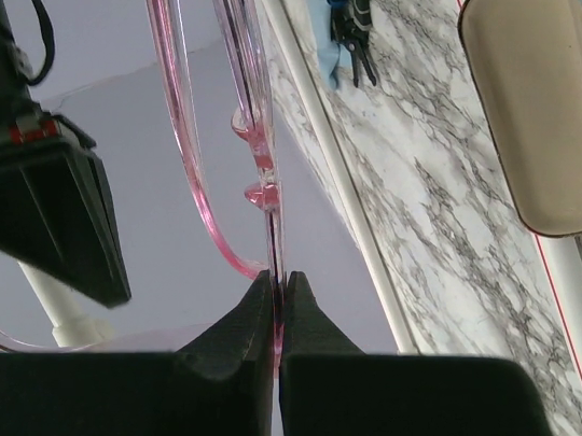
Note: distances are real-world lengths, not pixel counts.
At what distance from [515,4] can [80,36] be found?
804 mm

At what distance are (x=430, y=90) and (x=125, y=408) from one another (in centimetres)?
39.7

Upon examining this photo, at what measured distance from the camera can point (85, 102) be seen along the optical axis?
890mm

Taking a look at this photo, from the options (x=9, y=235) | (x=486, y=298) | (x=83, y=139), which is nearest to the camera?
(x=9, y=235)

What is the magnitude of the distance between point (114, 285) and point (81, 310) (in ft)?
0.73

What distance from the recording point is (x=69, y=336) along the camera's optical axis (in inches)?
15.34

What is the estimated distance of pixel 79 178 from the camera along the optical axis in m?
0.21

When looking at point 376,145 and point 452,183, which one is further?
point 376,145

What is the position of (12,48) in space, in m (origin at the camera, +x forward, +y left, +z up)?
(0.228, 0.148, 0.090)

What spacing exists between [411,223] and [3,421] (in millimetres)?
522

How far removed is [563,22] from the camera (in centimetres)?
23.3

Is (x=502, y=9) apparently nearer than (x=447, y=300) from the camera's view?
Yes

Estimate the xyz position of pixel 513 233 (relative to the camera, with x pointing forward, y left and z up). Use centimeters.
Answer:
(35.1, -18.9, -1.3)

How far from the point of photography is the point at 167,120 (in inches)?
34.72

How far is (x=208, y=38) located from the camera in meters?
0.95

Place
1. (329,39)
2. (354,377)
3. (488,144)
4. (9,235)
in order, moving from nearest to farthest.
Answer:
(354,377) < (9,235) < (488,144) < (329,39)

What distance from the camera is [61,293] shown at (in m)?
0.39

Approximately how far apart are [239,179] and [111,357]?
80.7 cm

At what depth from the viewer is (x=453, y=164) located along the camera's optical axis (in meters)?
0.39

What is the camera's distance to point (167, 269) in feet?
2.49

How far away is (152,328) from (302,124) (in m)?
0.44

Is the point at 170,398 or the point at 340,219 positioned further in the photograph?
the point at 340,219

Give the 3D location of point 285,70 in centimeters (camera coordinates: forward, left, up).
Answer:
(73.2, 1.0, 25.3)
